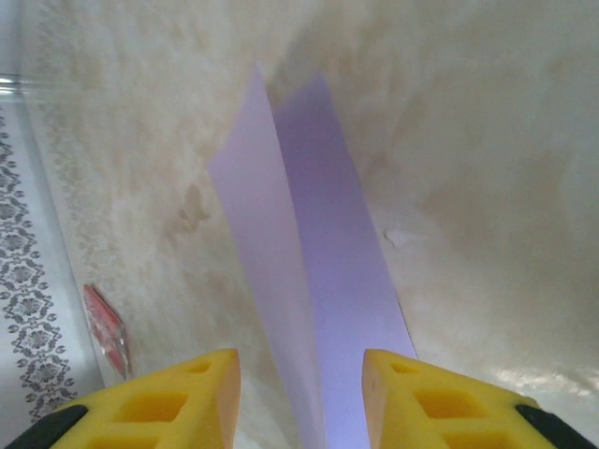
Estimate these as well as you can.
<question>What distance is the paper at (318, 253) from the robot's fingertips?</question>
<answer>Approx. 0.077 metres</answer>
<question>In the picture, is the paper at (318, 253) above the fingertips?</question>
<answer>Yes</answer>
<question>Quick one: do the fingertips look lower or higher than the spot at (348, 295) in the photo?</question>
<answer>Lower</answer>
